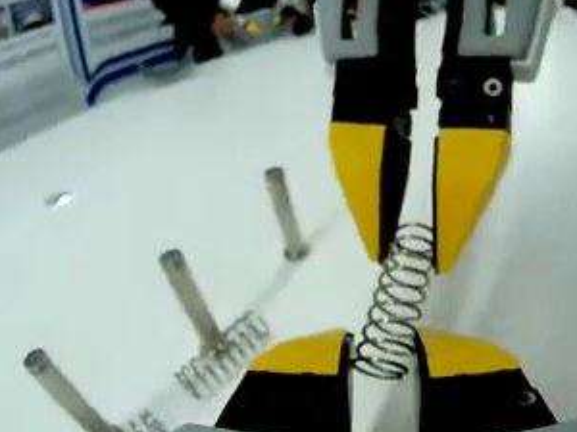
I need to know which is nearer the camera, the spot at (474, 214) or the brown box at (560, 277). Not in frame
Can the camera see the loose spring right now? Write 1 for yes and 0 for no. 1
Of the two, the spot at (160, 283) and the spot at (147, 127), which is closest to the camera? spot at (160, 283)
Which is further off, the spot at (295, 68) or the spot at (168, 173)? spot at (295, 68)
